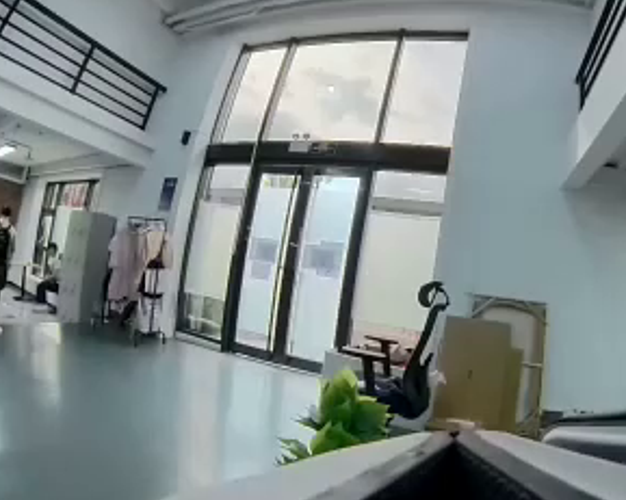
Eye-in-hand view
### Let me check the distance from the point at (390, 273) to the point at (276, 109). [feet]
9.5 feet

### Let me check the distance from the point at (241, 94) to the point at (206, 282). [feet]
9.2 feet

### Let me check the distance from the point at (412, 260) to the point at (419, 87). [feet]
7.2 feet

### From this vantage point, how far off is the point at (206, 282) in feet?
15.7 feet

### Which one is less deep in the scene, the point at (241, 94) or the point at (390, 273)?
the point at (390, 273)

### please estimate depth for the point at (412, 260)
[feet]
11.4 feet

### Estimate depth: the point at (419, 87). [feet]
12.3 feet

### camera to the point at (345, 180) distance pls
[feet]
13.2 feet

